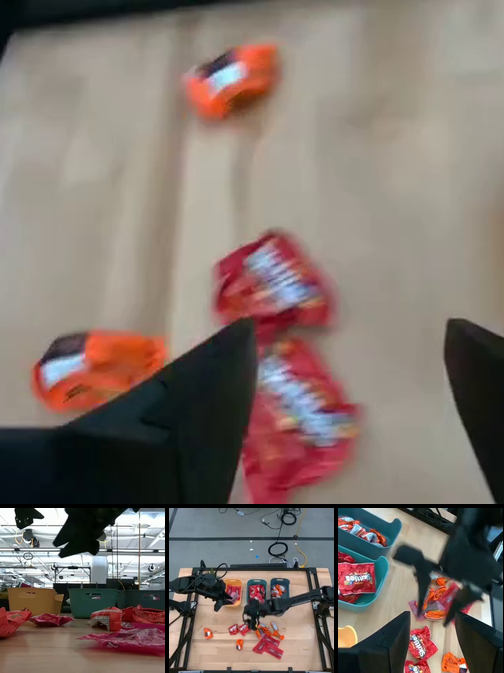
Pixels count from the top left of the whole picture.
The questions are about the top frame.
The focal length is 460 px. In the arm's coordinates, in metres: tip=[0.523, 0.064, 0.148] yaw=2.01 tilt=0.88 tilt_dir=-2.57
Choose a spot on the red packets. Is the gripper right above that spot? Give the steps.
Red packets: at (269, 286)
Spot straight below the gripper: (374, 428)
Error right in the picture ~ -0.054 m
Error up in the picture ~ 0.074 m
Picture right, in the arm's axes = (cos(yaw), sin(yaw)) = (cos(2.01), sin(2.01)) = (-0.425, 0.905)
Picture up, in the arm's axes = (-sin(yaw), cos(yaw)) = (-0.905, -0.425)
Move = error right * picture right + error up * picture up = -0.054 * (-0.425, 0.905) + 0.074 * (-0.905, -0.425) = (-0.044, -0.080) m
Target = tip + move = (0.523, 0.064) + (-0.044, -0.080) = (0.479, -0.016) m
Length of the move = sqrt((-0.044)**2 + (-0.080)**2) = 0.091 m
Lined up (within 0.02 m)? 0.091 >= 0.02, so no
